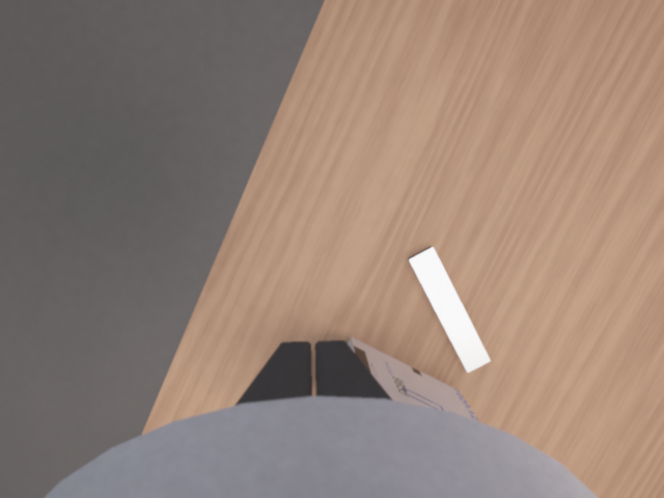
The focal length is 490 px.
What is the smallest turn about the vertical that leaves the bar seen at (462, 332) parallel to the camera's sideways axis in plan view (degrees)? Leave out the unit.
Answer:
62
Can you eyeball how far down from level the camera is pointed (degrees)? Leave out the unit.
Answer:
80
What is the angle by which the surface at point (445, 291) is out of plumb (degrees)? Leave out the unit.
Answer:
90
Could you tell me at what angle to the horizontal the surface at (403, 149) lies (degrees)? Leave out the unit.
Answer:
0
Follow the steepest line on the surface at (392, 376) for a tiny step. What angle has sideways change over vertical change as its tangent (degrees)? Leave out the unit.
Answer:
0
